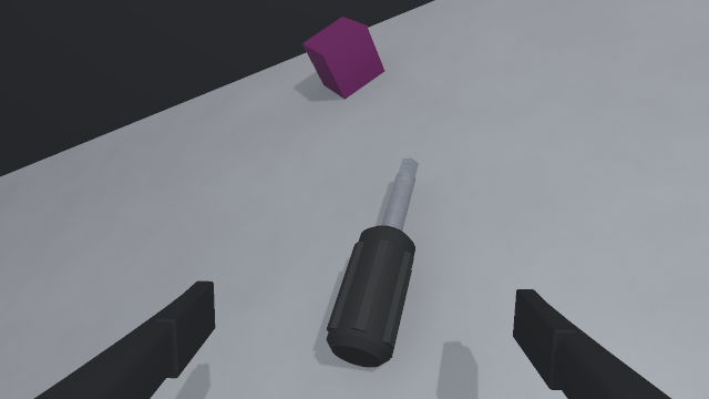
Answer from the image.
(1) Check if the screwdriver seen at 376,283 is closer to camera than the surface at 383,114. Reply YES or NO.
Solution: YES.
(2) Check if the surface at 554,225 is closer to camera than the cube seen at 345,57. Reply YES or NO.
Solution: YES.
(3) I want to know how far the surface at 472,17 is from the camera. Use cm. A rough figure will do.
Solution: 32 centimetres.
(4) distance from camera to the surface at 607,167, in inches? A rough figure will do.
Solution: 7 inches.
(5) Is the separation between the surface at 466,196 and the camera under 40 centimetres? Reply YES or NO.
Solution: YES.
